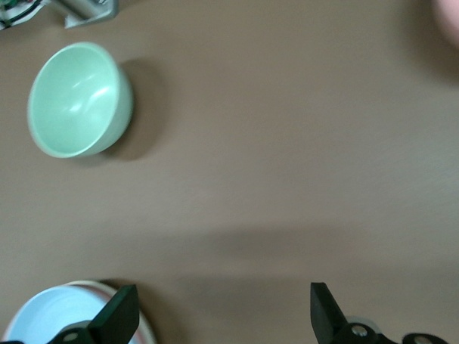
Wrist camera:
In order to align with the beige plate at (91, 286), should the arm translate left or right?
Answer:
Going by the photo, left.
how far is the blue plate at (45, 323) away from the gripper tips
Answer:
Approximately 29.4 cm.
remaining fingertip advance to the beige plate at (91, 286)?
Answer:
It's 15.8 cm.
